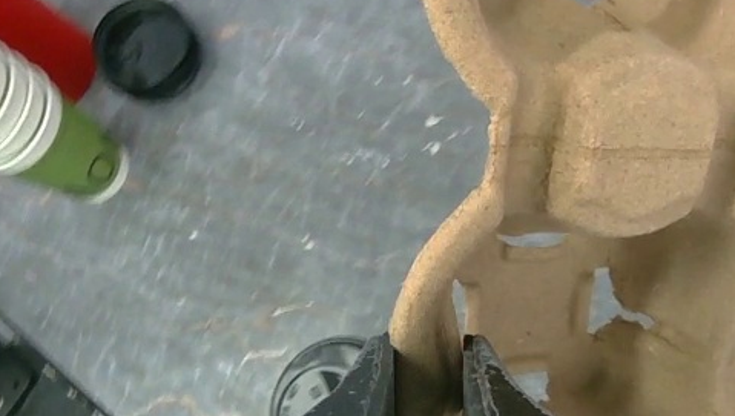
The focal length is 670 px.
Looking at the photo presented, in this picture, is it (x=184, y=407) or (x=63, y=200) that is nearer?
(x=184, y=407)

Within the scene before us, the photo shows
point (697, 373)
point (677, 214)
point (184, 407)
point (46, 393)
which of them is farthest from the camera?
point (46, 393)

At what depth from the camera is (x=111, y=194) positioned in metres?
0.637

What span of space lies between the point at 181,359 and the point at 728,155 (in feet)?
1.620

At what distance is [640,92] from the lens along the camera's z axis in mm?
122

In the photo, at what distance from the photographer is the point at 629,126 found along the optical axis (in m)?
0.123

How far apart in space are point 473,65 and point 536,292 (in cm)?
8.0

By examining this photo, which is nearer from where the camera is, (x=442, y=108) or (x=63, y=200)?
(x=442, y=108)

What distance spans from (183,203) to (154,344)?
0.414ft

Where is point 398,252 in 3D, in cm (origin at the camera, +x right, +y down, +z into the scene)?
(2.5, 3.6, 52.5)

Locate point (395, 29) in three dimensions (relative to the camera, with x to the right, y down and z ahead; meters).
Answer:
(0.026, -0.154, 0.598)

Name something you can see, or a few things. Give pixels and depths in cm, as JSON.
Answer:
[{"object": "grip", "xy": [427, 379], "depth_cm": 13.8}]

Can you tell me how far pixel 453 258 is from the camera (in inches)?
5.23

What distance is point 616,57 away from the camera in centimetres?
12.5

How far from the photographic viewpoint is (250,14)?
657 mm

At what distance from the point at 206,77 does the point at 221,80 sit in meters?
0.017

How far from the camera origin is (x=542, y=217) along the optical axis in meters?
0.136

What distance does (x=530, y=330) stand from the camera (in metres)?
0.181
